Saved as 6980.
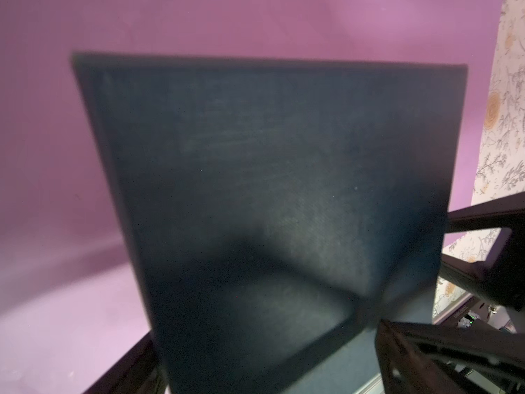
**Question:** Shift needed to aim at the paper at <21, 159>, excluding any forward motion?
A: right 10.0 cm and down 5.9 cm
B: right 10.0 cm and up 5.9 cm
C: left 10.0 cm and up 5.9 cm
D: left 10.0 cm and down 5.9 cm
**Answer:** C

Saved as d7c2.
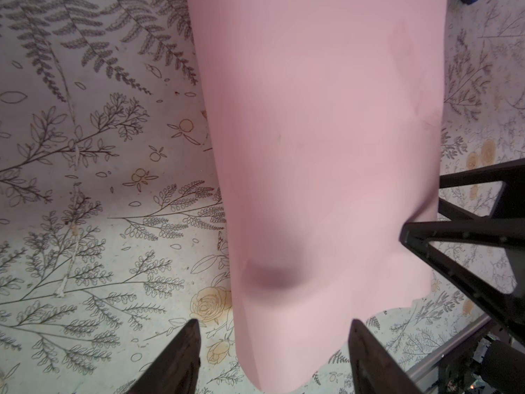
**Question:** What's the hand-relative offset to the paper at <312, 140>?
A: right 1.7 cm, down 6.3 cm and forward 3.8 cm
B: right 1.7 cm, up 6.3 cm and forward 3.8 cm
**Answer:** B

